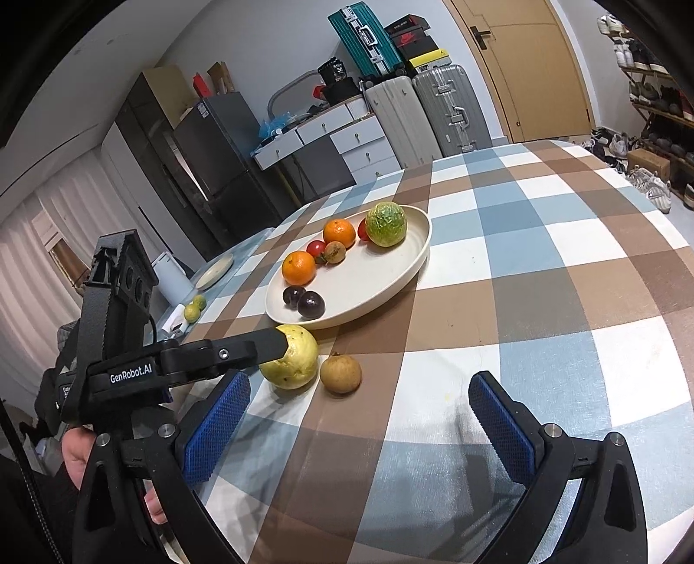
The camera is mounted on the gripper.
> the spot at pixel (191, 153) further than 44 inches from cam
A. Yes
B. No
A
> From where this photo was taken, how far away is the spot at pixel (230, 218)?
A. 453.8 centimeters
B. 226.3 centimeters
B
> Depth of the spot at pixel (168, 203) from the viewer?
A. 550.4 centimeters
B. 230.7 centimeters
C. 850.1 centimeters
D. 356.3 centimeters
B
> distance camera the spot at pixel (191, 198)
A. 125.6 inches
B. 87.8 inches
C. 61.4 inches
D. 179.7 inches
B
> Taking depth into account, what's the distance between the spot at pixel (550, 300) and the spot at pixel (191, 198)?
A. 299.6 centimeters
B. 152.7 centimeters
A
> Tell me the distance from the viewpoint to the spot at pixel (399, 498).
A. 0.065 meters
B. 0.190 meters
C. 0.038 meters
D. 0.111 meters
D
